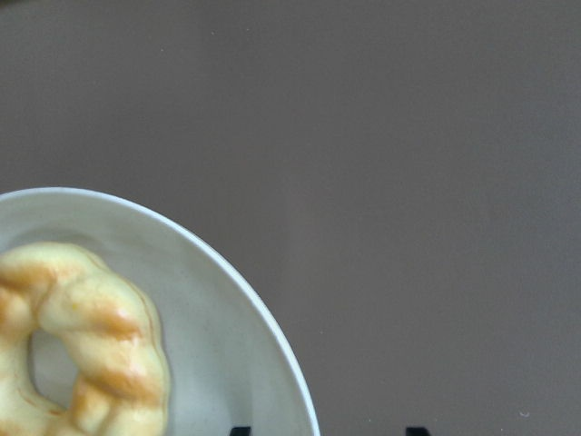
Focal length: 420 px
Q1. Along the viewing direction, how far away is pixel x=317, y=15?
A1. 27.9 centimeters

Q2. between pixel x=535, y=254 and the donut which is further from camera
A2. Pixel x=535, y=254

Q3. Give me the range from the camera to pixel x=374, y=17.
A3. 27.0 centimeters

